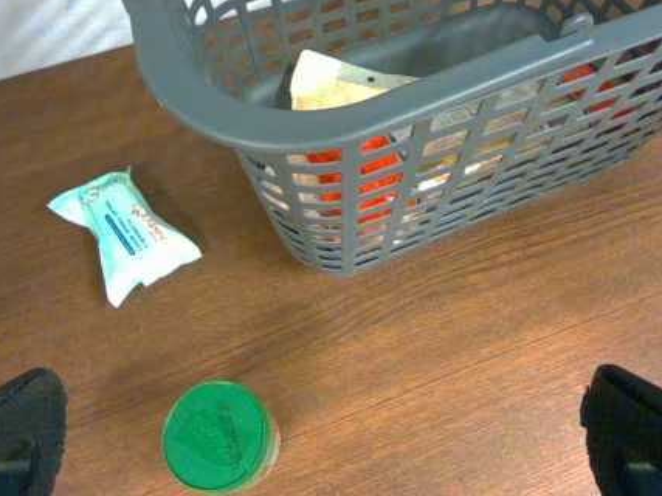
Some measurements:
Q: Would a gripper starting at the right edge of the image have less or more risk of hitting the basket near (473,144) than one at the left edge?
A: more
Q: In a y-up frame laid over the photo, is the y component of the offset vector from the wipes packet near (146,248) toward the green-lidded jar near (219,431) positive or negative?
A: negative
Q: From the wrist camera's view, if the gripper slides left, is it moving away from or toward the wipes packet near (146,248)?
A: toward
Q: If the wipes packet near (146,248) is the target, is a rightward correction in the camera view the wrong move?
A: yes
Q: Suppose you tipped the photo onto its side so its top edge faced right. Which of the wipes packet near (146,248) or the green-lidded jar near (219,431) would sit nearer the left edge?
A: the green-lidded jar
